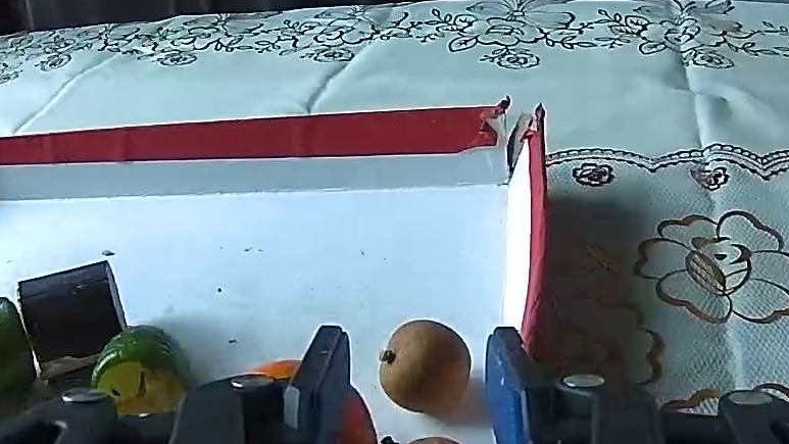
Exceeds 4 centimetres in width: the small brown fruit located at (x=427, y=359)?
no
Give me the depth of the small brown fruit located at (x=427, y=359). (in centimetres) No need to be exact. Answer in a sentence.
It's about 21 centimetres away.
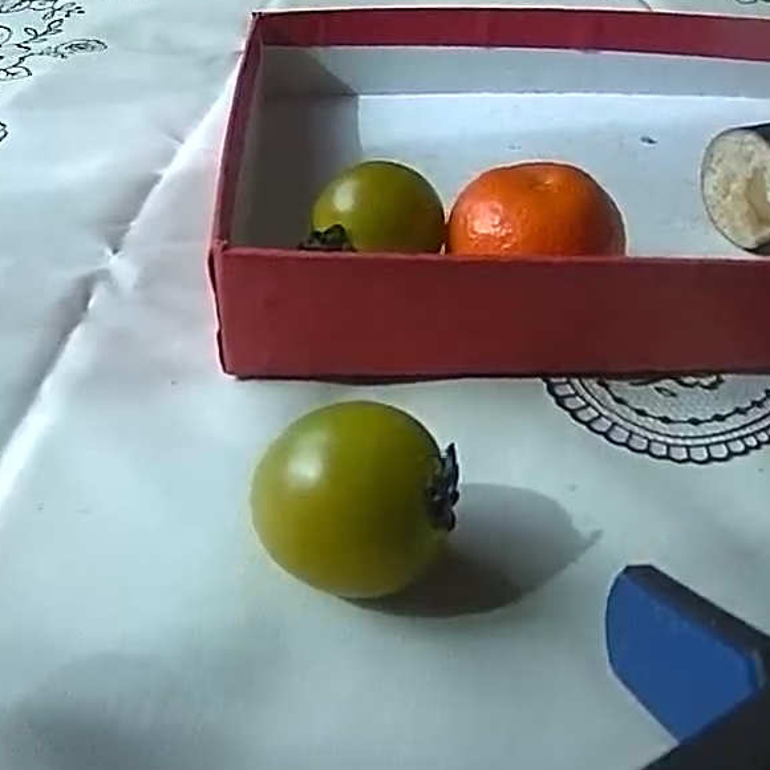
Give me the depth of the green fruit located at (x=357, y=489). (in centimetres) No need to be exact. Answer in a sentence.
It's about 16 centimetres away.
